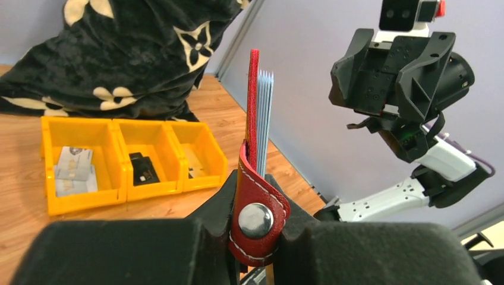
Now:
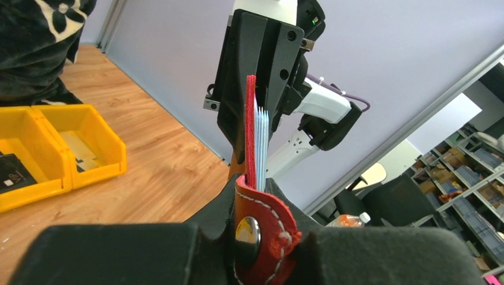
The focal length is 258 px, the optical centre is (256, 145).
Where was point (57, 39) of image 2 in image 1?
[190, 70]
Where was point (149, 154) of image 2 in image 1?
hidden
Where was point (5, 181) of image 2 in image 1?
[140, 177]
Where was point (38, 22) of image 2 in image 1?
[180, 58]
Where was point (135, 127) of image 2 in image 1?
[236, 146]
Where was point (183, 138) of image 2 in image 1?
[276, 161]
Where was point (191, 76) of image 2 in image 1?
[290, 104]
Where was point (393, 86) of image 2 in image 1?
out of view
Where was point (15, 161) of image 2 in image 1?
[149, 162]
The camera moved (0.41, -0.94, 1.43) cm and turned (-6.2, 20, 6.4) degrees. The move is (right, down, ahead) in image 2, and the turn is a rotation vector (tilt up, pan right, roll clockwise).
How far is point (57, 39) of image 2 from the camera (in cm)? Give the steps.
Same point in image 1: (190, 70)
Lens distortion: small
Corrected for the turn = (190, 70) rotated by (6.2, -20, -6.4) degrees = (62, 37)
Shift in x = 62 − 57 = 5 px, too small to triangulate
Depth ≈ 50.2 cm
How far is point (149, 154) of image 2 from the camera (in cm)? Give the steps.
Same point in image 1: hidden, so can't triangulate
Depth ≈ 71.4 cm
